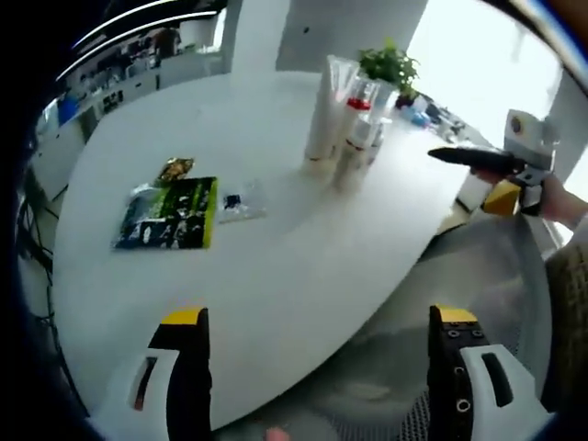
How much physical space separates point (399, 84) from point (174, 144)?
100.4cm

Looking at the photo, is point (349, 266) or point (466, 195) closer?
point (349, 266)

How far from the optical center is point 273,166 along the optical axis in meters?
0.299

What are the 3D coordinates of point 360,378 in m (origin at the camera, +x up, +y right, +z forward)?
(-0.150, 0.047, 0.145)

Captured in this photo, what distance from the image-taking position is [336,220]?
0.854 ft

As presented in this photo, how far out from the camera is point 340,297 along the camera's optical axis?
0.197 m

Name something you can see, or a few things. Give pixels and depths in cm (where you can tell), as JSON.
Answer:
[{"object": "potted plant", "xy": [390, 64]}, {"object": "table", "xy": [276, 285], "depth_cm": 19.0}, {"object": "grey mesh chair", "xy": [478, 276]}, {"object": "green packet", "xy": [170, 213], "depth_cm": 20.4}, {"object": "small clear sachet", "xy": [241, 203]}]

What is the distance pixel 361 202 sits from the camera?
0.958 feet

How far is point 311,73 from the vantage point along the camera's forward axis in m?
0.981

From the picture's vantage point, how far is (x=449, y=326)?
0.067m

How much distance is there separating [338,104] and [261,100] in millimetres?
399

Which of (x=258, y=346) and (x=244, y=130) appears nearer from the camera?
(x=258, y=346)

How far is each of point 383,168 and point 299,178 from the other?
19.1 centimetres

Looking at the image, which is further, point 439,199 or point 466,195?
point 466,195

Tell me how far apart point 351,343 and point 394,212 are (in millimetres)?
212

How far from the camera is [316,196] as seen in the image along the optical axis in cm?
27.9

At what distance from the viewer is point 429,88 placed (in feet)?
4.806

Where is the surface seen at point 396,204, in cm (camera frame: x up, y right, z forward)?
(3.7, 14.3, 31.1)
